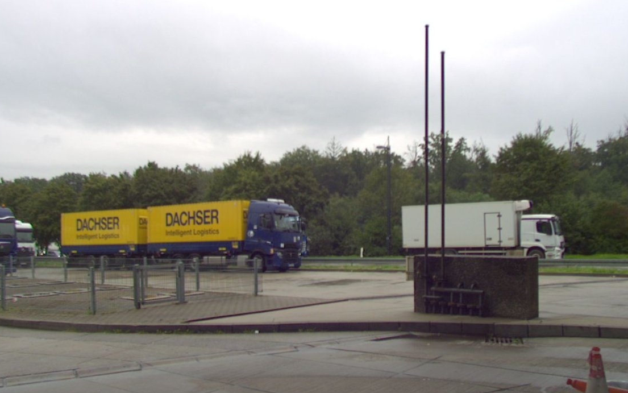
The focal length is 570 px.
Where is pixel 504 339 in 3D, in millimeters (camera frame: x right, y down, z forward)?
(3012, 2190, 8899)

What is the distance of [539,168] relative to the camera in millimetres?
43521

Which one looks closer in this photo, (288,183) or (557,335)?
(557,335)

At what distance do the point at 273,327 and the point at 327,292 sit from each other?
851cm

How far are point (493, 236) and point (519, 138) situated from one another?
1338 cm

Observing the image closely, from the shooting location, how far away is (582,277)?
23.5 metres

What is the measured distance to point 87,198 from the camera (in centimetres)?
6230

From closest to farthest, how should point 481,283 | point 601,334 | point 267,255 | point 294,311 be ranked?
1. point 601,334
2. point 481,283
3. point 294,311
4. point 267,255

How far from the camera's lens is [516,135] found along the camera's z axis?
46.9 meters

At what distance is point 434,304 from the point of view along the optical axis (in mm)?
10418

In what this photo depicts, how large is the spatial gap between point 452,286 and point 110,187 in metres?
58.6

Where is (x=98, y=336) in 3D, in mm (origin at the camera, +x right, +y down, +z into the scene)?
(-3678, 2315, 9465)

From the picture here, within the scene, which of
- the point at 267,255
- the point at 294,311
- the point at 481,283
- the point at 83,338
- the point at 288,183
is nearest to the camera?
the point at 83,338

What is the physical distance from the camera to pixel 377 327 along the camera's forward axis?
9394mm

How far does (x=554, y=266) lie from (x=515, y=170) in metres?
18.6

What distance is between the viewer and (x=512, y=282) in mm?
9659

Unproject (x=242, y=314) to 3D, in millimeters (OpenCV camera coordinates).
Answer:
(-1369, 2179, 10626)

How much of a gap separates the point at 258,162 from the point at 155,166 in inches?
603

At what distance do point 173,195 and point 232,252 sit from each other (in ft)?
107

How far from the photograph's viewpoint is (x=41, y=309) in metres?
12.1

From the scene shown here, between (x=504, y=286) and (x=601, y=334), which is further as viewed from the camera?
(x=504, y=286)

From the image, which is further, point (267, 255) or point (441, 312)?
point (267, 255)

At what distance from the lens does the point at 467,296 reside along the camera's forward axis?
10086mm
